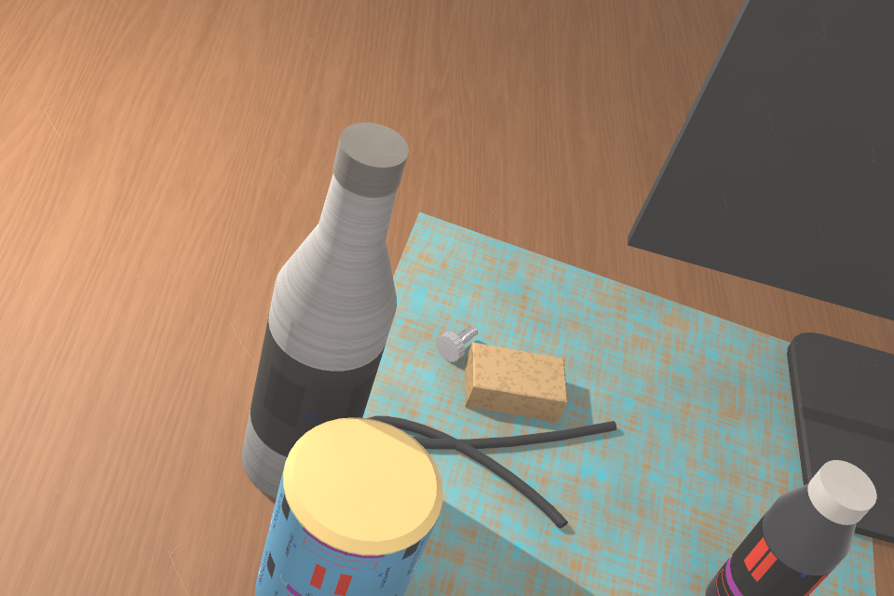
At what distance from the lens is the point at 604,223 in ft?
2.792

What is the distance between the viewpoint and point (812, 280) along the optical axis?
661 mm

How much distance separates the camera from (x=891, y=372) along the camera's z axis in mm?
796

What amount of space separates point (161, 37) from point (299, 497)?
0.518m

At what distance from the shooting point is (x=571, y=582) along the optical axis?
0.617 meters

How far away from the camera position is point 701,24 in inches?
43.93

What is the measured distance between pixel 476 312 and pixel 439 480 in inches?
9.87

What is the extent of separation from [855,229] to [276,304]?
0.336 m

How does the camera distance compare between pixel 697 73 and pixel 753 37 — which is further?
pixel 697 73

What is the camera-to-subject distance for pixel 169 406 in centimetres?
63.3

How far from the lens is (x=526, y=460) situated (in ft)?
2.197

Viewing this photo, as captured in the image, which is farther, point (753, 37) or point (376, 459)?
point (753, 37)

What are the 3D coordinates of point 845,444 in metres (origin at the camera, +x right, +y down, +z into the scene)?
(0.266, 0.098, 0.733)

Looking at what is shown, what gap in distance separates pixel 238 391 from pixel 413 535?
206mm

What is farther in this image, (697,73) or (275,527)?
(697,73)

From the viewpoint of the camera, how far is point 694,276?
83.3 centimetres

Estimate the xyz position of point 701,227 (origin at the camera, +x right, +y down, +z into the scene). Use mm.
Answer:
(149, -41, 644)
